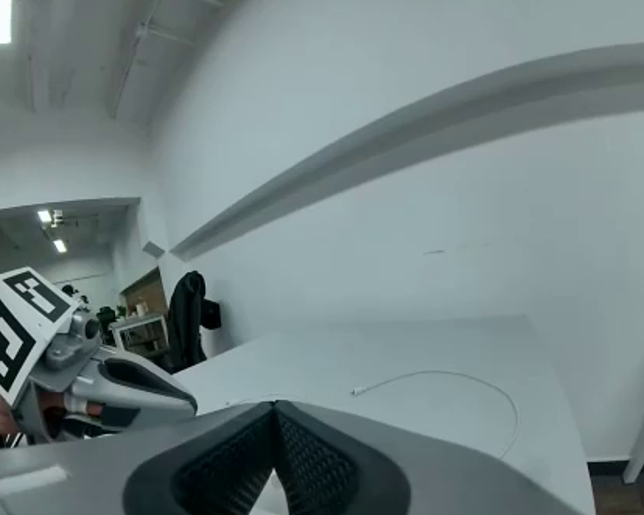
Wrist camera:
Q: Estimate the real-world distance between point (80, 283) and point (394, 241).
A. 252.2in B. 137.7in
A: A
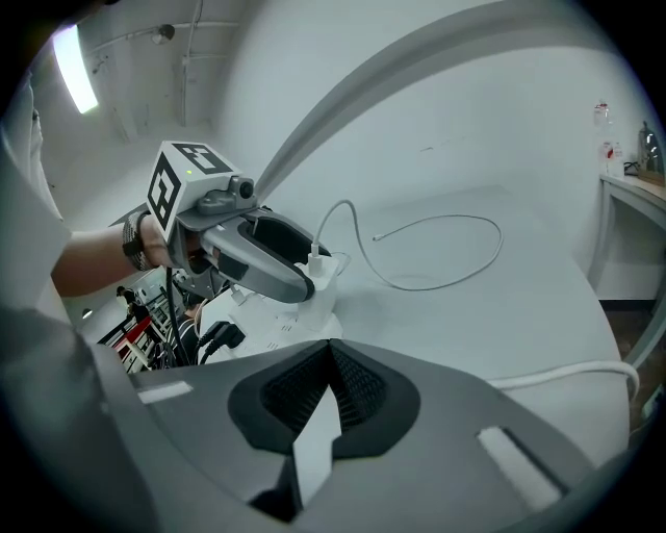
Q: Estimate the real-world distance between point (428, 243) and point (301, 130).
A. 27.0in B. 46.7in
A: B
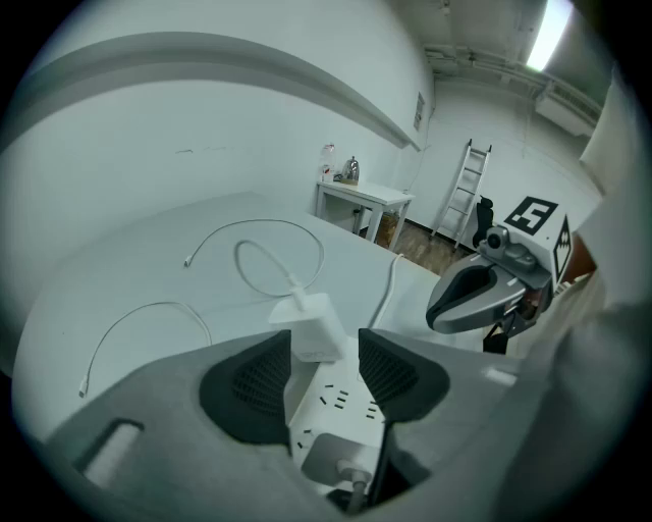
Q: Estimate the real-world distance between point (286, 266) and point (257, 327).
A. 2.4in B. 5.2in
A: B
